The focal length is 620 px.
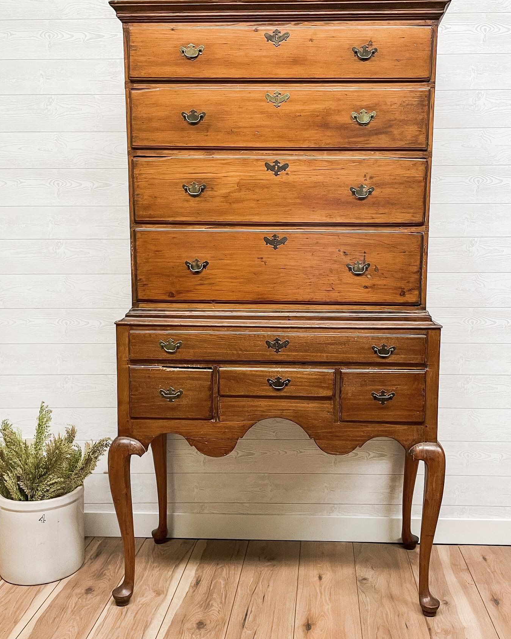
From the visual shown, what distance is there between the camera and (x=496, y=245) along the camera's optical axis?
2.41 metres

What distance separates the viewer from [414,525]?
100 inches

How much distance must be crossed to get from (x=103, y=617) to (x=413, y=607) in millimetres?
1011

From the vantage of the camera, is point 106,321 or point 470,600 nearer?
point 470,600

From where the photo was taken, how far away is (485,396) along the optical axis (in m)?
2.49

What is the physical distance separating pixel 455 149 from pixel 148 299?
4.29 ft

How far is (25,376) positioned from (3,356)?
12 cm

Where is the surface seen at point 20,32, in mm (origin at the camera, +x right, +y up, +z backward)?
(-912, 1110, -2414)

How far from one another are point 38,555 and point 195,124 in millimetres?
1576

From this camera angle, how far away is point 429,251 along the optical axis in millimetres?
2422

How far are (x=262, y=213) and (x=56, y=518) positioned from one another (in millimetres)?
1297

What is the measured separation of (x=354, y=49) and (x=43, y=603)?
205cm

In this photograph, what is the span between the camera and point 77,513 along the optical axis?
2310 millimetres

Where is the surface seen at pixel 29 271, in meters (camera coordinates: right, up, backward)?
(-0.91, 0.20, -2.52)

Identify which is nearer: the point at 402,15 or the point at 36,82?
the point at 402,15

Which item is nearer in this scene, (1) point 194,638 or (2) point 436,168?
(1) point 194,638

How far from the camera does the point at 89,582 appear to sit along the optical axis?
2219 millimetres

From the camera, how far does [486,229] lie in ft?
7.90

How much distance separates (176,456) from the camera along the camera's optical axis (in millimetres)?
2576

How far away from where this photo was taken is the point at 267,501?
2.57 meters

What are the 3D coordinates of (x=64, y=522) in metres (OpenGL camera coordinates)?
(-0.69, -0.73, -2.25)
